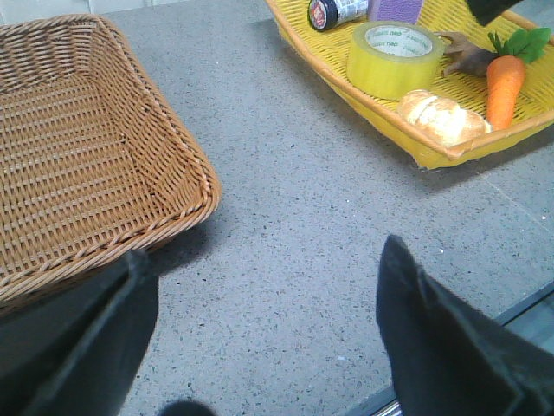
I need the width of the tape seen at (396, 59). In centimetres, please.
Around 10.6 cm.
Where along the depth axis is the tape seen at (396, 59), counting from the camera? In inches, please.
Around 19.1 in.
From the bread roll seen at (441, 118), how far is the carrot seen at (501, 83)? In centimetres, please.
Around 13.6 cm.
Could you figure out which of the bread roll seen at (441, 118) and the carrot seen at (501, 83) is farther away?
The carrot.
